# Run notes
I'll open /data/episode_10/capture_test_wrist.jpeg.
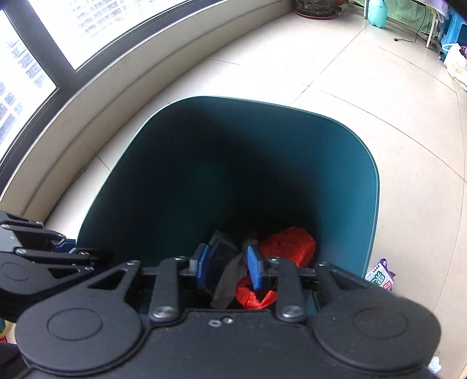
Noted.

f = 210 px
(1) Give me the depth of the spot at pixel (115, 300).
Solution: 58 mm
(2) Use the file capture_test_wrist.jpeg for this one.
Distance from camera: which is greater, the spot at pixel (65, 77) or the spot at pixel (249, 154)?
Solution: the spot at pixel (65, 77)
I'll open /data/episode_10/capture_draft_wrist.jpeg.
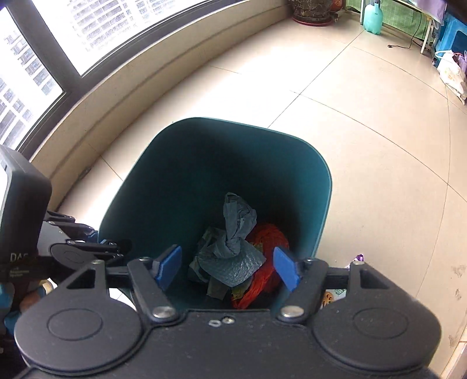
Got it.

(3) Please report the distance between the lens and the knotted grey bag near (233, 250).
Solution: 372 mm
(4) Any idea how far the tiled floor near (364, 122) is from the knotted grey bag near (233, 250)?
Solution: 553 mm
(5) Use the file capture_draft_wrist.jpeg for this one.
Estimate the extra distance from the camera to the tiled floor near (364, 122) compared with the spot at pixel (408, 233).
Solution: 148 mm
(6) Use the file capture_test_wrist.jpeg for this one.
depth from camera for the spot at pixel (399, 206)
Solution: 393 mm
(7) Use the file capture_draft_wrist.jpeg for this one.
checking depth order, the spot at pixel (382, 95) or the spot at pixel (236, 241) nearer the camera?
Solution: the spot at pixel (236, 241)
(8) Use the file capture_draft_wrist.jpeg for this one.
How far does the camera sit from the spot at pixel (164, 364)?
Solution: 38 mm
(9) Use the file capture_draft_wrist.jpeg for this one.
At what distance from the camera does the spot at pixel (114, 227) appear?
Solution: 249 mm
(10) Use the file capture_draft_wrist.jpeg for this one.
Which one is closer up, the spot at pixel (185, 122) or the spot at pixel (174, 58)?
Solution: the spot at pixel (185, 122)
